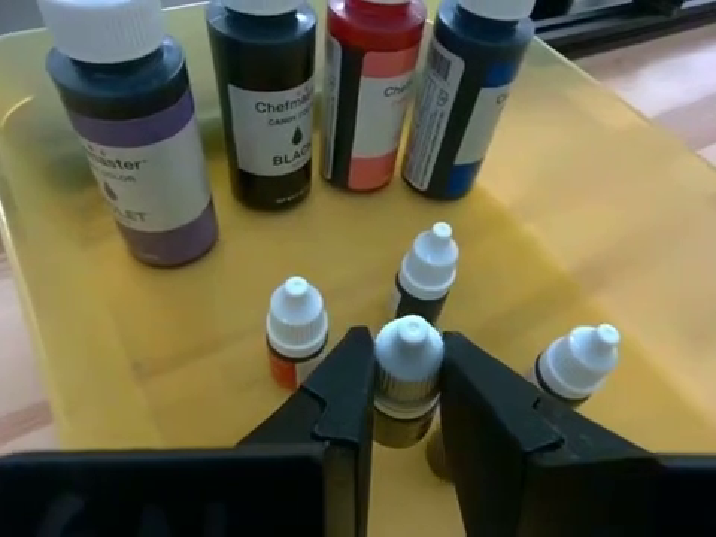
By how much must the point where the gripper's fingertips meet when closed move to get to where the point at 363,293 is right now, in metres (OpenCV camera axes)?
(-0.012, -0.011, 0.078)

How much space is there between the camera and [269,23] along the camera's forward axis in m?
0.143

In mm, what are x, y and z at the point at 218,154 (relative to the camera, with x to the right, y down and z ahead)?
(-62, -51, 219)

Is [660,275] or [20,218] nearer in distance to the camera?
[20,218]

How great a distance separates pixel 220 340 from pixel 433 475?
8.4 centimetres

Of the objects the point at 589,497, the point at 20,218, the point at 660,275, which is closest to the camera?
the point at 589,497

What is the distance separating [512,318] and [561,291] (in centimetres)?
2.8

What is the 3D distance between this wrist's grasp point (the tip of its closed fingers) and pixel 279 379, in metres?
0.063

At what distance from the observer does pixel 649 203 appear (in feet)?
0.546

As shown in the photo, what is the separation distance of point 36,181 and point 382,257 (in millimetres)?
126

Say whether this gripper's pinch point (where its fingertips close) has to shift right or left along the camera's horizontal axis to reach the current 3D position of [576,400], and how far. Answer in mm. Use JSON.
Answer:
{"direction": "right", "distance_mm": 52}

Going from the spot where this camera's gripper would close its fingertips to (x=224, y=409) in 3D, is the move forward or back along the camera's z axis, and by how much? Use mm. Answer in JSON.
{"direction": "forward", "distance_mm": 46}

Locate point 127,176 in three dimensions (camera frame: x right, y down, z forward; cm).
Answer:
(-6.7, -2.7, 14.3)

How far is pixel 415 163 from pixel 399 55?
5.4 cm

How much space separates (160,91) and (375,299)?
0.329 ft

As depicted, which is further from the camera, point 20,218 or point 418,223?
point 418,223

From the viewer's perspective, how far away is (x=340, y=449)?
6.0 centimetres

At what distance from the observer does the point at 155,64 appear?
0.414ft

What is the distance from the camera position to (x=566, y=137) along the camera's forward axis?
0.186 metres

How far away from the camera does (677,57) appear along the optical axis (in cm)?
32.6

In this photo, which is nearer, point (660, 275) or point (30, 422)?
point (30, 422)

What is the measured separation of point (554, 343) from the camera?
0.140 m

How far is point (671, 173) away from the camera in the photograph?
6.13 inches

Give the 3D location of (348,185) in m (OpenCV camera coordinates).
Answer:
(-0.004, -0.036, 0.209)

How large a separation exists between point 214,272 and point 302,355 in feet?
0.209

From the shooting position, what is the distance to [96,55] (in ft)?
0.379

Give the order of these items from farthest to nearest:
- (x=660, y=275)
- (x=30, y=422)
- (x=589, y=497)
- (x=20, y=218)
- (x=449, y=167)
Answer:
1. (x=449, y=167)
2. (x=660, y=275)
3. (x=30, y=422)
4. (x=20, y=218)
5. (x=589, y=497)
